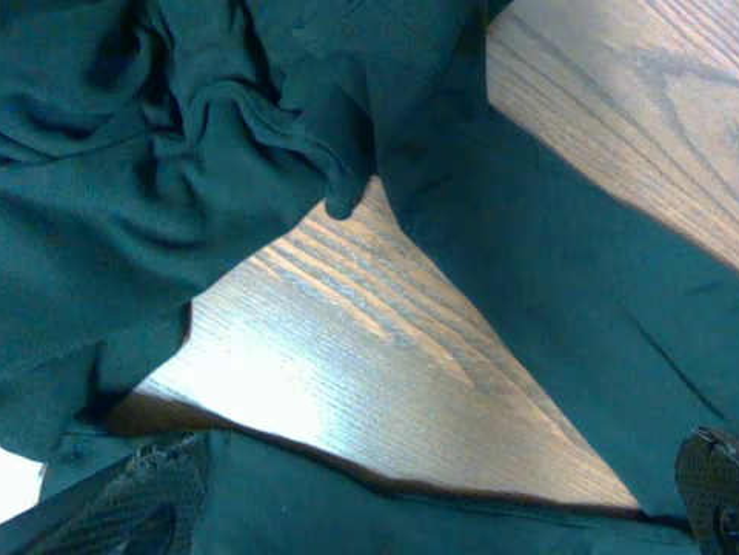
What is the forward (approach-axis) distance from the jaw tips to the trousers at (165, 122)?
about 7.9 inches
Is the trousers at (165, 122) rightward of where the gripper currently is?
no
